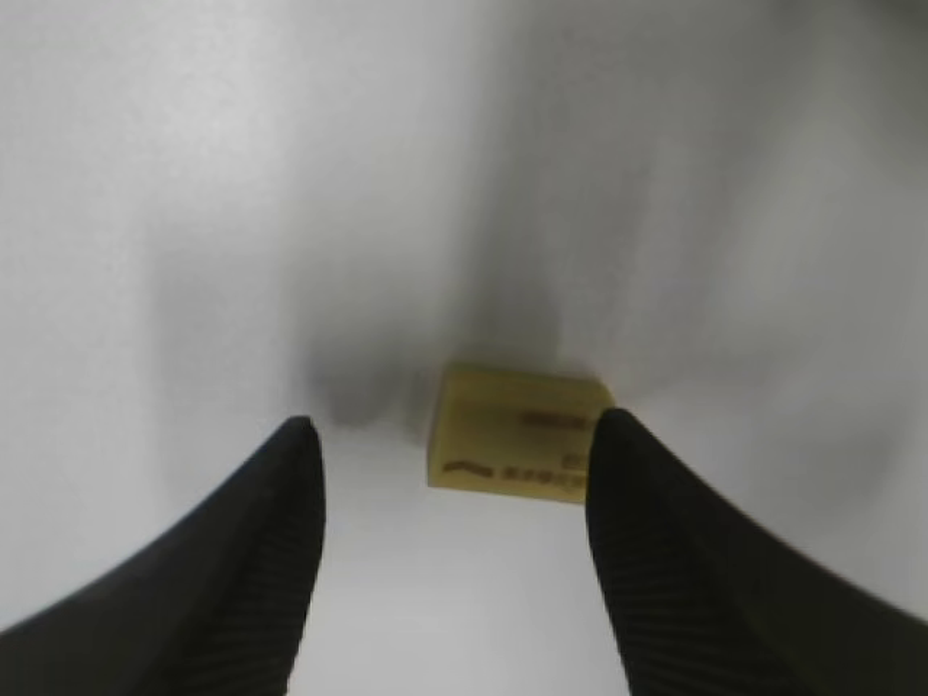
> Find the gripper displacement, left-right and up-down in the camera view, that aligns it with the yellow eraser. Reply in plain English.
About 0.009 m to the right and 0.004 m up.
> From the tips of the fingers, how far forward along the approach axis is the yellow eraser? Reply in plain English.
About 0.006 m, forward only.
